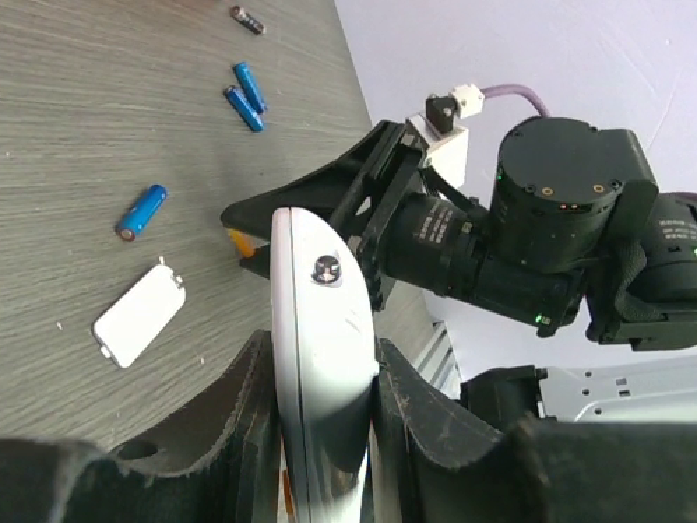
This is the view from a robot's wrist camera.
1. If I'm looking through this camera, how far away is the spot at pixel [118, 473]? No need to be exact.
4 cm.
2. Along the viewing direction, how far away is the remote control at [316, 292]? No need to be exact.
10 cm.
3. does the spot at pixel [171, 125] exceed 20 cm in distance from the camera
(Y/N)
Y.
